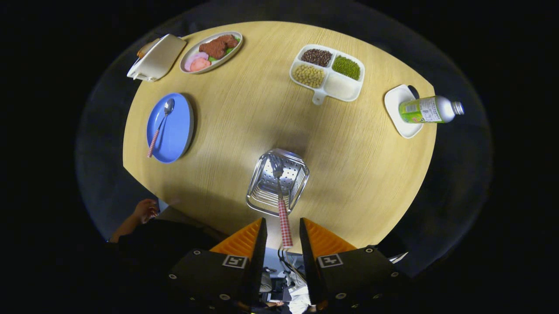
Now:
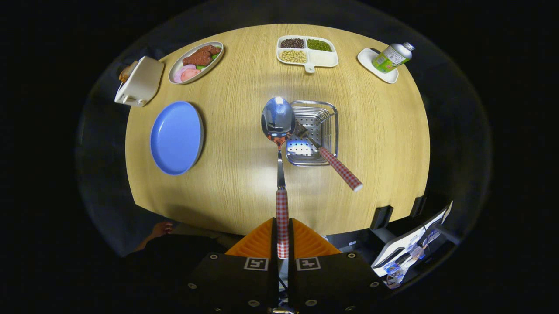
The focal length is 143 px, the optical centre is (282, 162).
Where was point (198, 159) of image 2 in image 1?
[183, 155]
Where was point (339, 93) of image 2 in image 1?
[338, 136]
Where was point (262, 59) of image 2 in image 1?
[275, 69]
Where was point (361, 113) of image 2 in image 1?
[350, 162]
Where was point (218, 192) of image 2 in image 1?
[193, 188]
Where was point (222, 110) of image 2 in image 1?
[215, 117]
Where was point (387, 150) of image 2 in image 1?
[357, 203]
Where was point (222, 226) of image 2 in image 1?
[190, 214]
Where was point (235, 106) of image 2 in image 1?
[227, 117]
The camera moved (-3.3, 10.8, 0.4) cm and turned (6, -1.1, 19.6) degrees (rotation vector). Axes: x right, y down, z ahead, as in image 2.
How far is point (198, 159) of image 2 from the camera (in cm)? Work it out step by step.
In image 1: (183, 155)
Lens distortion: too large to triangulate
Depth by eye ≈ 31.0 cm
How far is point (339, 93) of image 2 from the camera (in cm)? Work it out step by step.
In image 1: (338, 136)
Lens distortion: too large to triangulate
Depth by eye ≈ 26.7 cm
